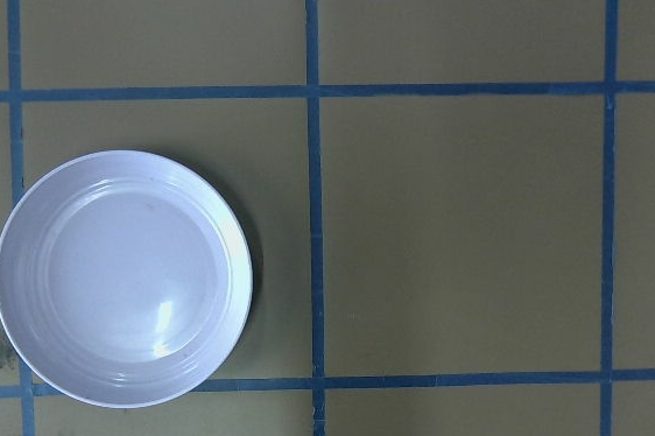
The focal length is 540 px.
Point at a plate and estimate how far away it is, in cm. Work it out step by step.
Location: (122, 260)
Opposite edges: (123, 150), (123, 407)
Span in the image = 407 - 150 = 257 px
True span: about 19.8 cm
Distance from the camera = focal length * true span / span in the image = 540 * 19.8 / 257 = 41.6 cm
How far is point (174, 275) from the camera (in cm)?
44.0
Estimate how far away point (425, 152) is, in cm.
44.1
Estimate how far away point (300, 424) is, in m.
0.448
